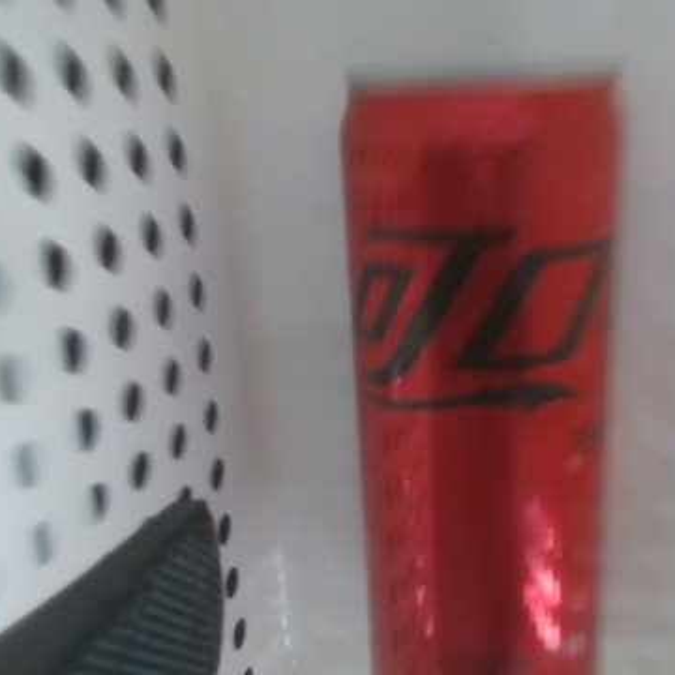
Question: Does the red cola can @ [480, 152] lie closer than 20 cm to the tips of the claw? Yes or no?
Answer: Yes

